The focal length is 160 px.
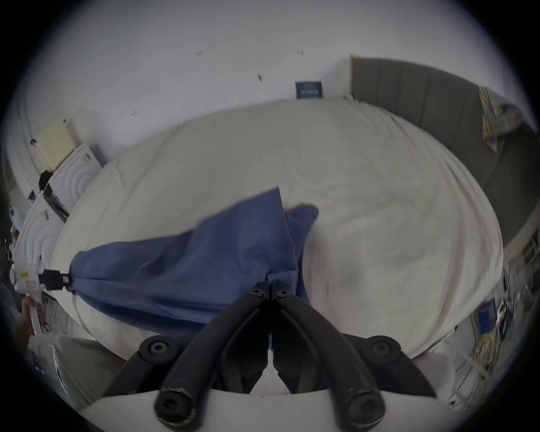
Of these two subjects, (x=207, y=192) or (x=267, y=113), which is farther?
(x=267, y=113)

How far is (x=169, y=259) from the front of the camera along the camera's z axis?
0.716ft

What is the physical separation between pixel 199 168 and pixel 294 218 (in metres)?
0.286

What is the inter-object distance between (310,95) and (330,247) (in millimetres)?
1092

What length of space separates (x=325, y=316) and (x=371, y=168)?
0.297 meters

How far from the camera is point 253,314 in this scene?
0.073 metres

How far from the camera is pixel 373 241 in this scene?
19.8 cm

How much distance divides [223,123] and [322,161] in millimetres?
509

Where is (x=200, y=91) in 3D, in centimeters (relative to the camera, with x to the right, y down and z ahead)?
(-45.6, -82.4, 78.2)

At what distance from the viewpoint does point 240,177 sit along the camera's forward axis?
325mm

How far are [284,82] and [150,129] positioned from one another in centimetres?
105.3

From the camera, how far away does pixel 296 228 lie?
218 mm

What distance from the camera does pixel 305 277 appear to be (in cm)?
18.9

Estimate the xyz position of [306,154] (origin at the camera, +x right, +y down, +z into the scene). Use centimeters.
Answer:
(8.5, -14.2, 34.3)

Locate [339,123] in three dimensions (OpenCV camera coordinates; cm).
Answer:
(23.1, -30.6, 43.8)

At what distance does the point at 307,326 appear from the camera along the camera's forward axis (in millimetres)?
59

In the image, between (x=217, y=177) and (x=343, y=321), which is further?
(x=217, y=177)

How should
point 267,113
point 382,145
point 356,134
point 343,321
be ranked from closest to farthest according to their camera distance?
1. point 343,321
2. point 382,145
3. point 356,134
4. point 267,113

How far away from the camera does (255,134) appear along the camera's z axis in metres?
0.448

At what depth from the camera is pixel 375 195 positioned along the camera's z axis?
0.247 metres

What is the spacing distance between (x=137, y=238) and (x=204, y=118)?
30.41 inches

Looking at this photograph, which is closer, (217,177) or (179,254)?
(179,254)

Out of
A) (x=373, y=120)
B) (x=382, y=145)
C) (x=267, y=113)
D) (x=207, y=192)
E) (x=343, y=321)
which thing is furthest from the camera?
(x=267, y=113)
